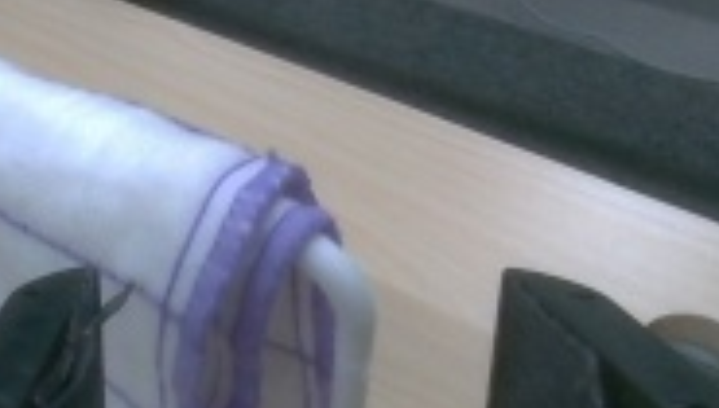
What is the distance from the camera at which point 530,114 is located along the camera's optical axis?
1.48 metres

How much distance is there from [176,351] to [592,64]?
4.932 ft

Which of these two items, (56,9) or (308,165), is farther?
(56,9)

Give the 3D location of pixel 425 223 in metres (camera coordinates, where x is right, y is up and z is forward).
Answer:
(0.030, -0.010, 0.424)

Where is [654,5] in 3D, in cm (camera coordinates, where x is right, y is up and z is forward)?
(53.7, 36.5, 171.5)

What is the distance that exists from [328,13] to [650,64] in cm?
58.0

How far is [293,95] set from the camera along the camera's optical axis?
491 millimetres

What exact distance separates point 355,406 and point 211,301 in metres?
0.04

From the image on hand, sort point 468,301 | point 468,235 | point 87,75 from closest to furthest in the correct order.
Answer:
point 468,301
point 468,235
point 87,75

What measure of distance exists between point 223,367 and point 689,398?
11.5 cm

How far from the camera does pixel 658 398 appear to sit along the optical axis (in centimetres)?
7.3

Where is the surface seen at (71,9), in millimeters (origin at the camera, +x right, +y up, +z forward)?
(-191, 129, 547)

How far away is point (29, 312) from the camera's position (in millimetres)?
82

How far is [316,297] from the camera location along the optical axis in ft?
0.54

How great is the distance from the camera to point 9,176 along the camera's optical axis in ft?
0.54

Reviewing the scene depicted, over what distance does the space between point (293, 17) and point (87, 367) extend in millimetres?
1627

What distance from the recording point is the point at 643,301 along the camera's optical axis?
39.7cm

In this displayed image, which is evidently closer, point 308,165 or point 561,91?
point 308,165

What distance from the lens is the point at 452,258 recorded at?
0.41 metres

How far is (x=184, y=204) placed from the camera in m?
0.15

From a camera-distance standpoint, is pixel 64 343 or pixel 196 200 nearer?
pixel 64 343

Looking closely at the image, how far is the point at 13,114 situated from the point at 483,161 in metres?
0.32

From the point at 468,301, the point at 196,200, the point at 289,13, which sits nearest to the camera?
the point at 196,200
